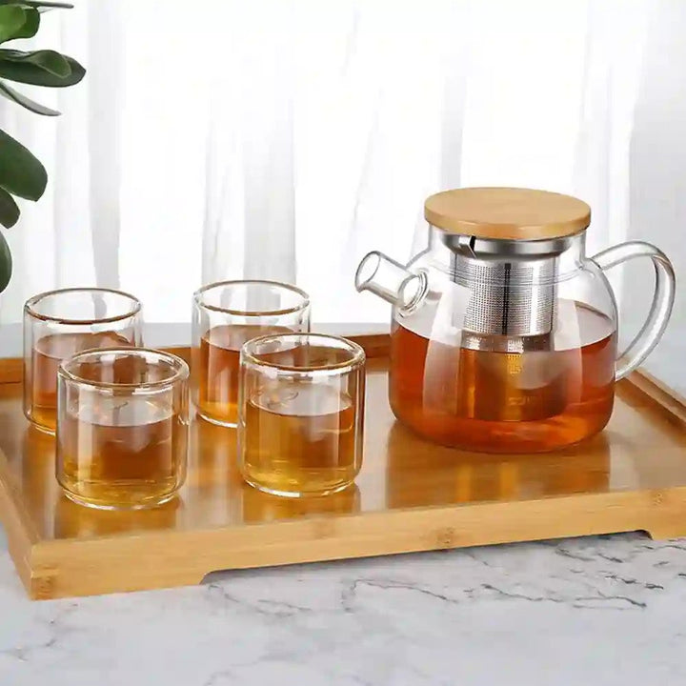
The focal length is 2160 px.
The span of the teapot handle from edge to edge is 44 mm.
For the glass teapot, the width is 162 mm.
The width across the glass tea cup near (301, 413) works out to 64 mm.
